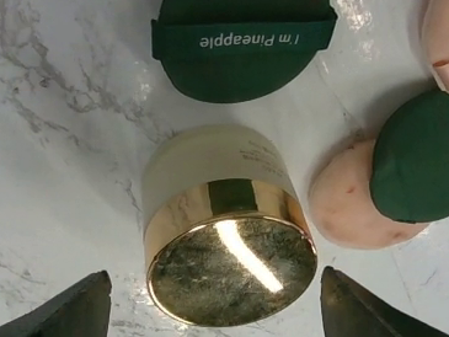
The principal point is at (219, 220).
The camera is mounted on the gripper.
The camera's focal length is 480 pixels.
Operator: Assuming camera axes x right, y down, z forward, what's the position vector of the round gold jar with respect to the gripper fingertips, in cm?
Robot: (0.5, -0.9, -0.3)
Operator: From the spot where the gripper fingertips meet, where is the dark green disc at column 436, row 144? I want three numbers in cm, along the camera axes x right, y down, z forward.
Robot: (7.7, -4.5, 1.8)
